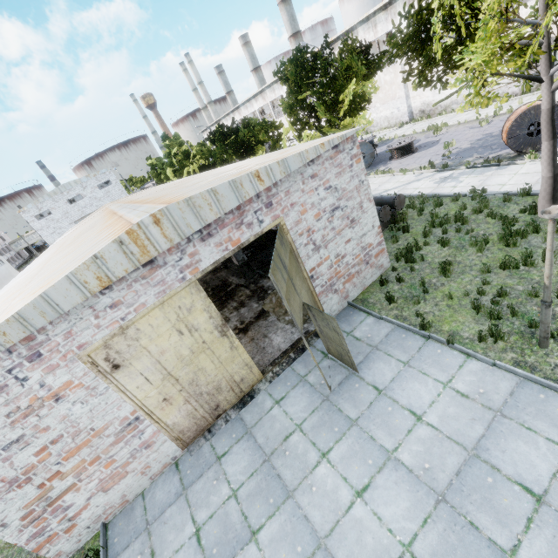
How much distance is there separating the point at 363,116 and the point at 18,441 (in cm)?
1658

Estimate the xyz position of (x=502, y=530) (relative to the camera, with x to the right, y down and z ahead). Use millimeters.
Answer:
(3410, 3835, 4254)

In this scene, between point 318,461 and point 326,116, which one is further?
point 326,116

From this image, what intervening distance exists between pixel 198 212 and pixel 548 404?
7955mm

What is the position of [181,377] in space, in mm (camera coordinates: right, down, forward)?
(-2500, 2545, 7176)

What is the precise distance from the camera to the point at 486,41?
267 inches

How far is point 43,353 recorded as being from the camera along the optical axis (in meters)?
5.51

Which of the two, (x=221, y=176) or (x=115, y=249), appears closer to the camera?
(x=115, y=249)

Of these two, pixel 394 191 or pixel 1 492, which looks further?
pixel 394 191

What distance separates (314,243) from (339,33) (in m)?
30.9

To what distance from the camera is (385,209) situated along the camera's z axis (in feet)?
39.6

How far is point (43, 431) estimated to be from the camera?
19.1ft

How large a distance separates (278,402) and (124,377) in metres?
3.98

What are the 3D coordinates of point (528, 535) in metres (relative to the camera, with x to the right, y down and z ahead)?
(3.68, 3.78, 4.11)

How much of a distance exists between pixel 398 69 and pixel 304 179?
27.0 m

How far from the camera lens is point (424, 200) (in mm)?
13281

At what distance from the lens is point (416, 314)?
8.13 metres

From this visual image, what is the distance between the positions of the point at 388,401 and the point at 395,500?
1939mm

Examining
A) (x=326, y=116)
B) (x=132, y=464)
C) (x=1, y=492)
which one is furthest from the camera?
(x=326, y=116)

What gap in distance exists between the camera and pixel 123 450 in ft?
22.3

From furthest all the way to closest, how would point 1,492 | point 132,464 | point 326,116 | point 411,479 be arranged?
point 326,116
point 132,464
point 1,492
point 411,479

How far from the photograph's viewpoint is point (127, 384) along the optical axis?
6.50 m

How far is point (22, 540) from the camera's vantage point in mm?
6066
